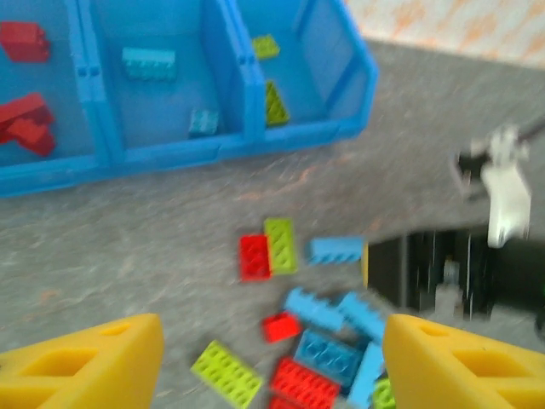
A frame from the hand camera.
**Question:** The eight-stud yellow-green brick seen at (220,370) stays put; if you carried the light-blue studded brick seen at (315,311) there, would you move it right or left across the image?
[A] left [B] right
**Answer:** A

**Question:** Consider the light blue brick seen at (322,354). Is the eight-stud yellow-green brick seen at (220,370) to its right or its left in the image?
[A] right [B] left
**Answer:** B

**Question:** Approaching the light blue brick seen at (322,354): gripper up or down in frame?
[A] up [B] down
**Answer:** B

